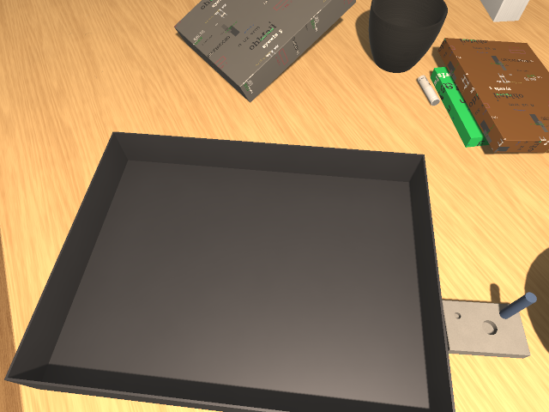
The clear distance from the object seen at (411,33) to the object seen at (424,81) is 18 mm.
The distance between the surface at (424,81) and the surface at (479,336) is 307 mm.
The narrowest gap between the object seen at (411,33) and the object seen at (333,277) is 157 mm.
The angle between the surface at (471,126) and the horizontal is 1 degree.
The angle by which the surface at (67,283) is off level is 90 degrees.
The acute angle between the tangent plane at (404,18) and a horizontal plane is 77 degrees.
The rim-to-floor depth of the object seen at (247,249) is 44 mm.
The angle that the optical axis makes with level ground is 58 degrees.
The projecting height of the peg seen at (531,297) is 42 mm.
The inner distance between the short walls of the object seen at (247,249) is 306 mm.
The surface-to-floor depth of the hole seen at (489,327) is 6 mm.
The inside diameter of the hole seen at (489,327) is 12 mm.
